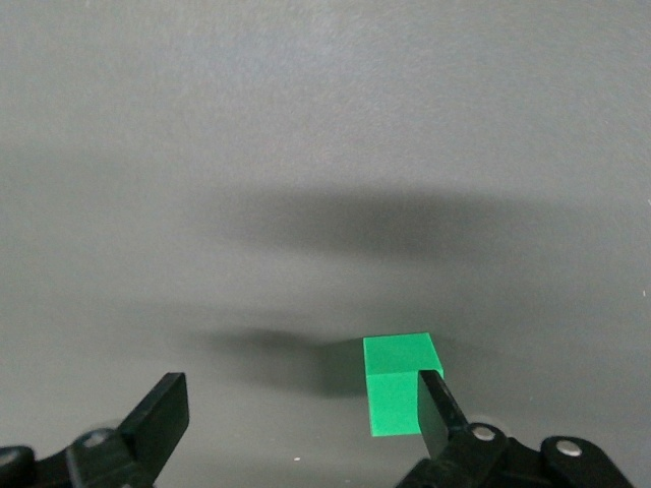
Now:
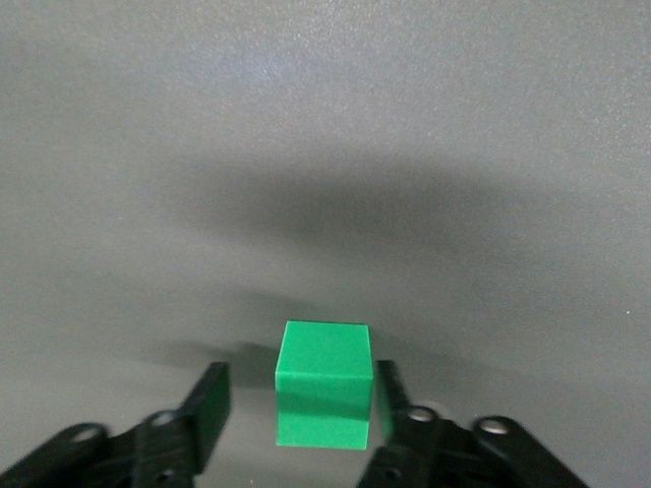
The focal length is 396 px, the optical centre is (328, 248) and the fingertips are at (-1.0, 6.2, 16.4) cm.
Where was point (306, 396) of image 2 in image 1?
[390, 391]
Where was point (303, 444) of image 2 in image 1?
[393, 433]
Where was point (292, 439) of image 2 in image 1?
[384, 429]
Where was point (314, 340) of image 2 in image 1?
[388, 348]
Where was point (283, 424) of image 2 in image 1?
[375, 417]
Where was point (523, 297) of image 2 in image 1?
[552, 292]
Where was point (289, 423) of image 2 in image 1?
[379, 415]
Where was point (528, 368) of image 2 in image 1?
[568, 351]
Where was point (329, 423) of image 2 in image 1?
[411, 413]
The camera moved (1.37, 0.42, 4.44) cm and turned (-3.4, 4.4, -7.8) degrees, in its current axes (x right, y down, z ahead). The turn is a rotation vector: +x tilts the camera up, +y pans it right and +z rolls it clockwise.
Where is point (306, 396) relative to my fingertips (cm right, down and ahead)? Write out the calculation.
In image 1: (390, 391)
Lens distortion: small
Corrected for the turn = (390, 391) rotated by (3.4, -4.4, 7.8) degrees = (341, 369)
Parallax in x = 341 - 306 = 35 px
Pixels from centre = 341 - 328 = 13 px
Depth = (focal length × move right - pixels from centre × move ahead) / parallax = (396 × 1.37 - 13 × 4.44) / 35 = (542.52 - 57.72) / 35 = 484.8 / 35 = 13.9 cm
Right of the camera = (x - centre x) × depth / focal length = (306 - 328) × 13.9 / 396 = -0.8 cm
Down from the camera = (y - centre y) × depth / focal length = (396 - 248) × 13.9 / 396 = 5.2 cm
From the fingertips = (right, down, depth) - fingertips = (-0.8, 5.2, 13.9) - (-1.0, 6.2, 16.4) = (0.2, -1.0, -2.5) cm
Would the fingertips close on that exact spot? maybe
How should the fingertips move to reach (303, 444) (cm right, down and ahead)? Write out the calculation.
In image 1: (393, 433)
Lens distortion: small
Corrected for the turn = (393, 433) rotated by (3.4, -4.4, 7.8) degrees = (338, 409)
Parallax in x = 338 - 303 = 35 px
Pixels from centre = 338 - 328 = 10 px
Depth = (focal length × move right - pixels from centre × move ahead) / parallax = (396 × 1.37 - 10 × 4.44) / 35 = (542.52 - 44.4) / 35 = 498.12 / 35 = 14.2 cm
Right of the camera = (x - centre x) × depth / focal length = (303 - 328) × 14.2 / 396 = -0.9 cm
Down from the camera = (y - centre y) × depth / focal length = (444 - 248) × 14.2 / 396 = 7.0 cm
From the fingertips = (right, down, depth) - fingertips = (-0.9, 7.0, 14.2) - (-1.0, 6.2, 16.4) = (0.1, 0.8, -2.2) cm
Would the fingertips close on that exact spot? yes
